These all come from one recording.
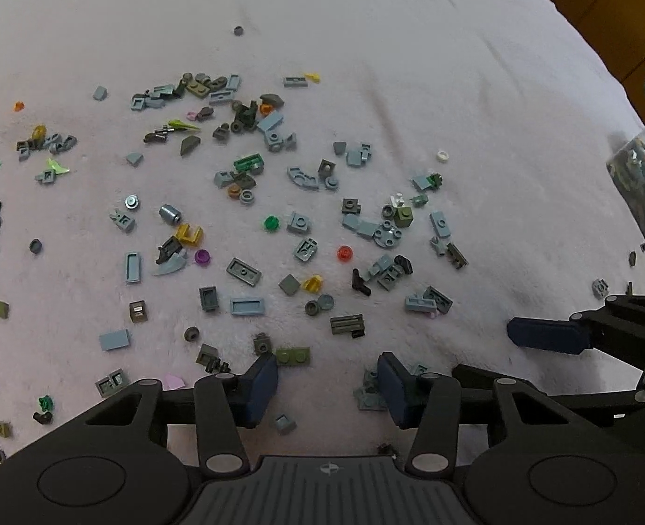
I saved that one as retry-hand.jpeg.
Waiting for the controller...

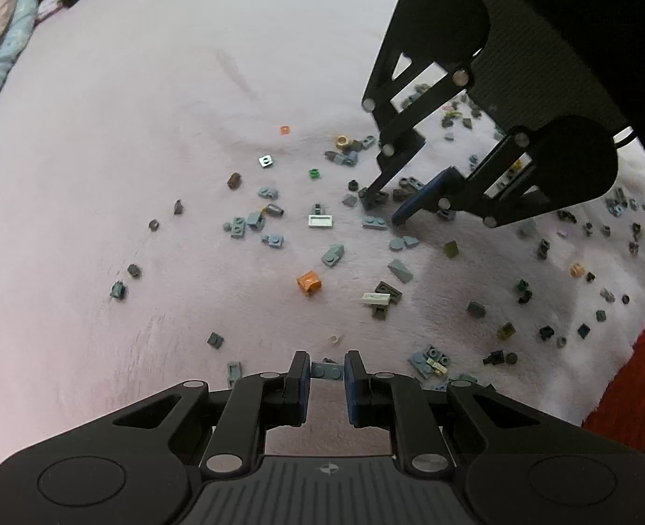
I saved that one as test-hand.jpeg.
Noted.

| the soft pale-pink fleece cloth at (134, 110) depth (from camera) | 0.33 m |
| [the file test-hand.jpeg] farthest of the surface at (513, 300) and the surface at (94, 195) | The surface at (94, 195) |
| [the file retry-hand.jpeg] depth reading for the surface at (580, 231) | 0.25 m |
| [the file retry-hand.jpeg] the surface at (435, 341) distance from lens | 0.18 m |
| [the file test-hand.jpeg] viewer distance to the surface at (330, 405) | 0.19 m |
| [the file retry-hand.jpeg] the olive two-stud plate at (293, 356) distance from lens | 0.17 m |
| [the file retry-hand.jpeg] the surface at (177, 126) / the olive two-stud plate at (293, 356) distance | 0.16 m |
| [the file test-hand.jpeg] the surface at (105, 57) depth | 0.42 m |
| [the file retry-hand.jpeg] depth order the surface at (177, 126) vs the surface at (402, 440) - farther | The surface at (177, 126) |
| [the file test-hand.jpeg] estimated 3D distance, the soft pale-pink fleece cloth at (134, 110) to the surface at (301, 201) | 0.25 m |
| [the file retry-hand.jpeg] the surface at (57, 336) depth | 0.14 m |
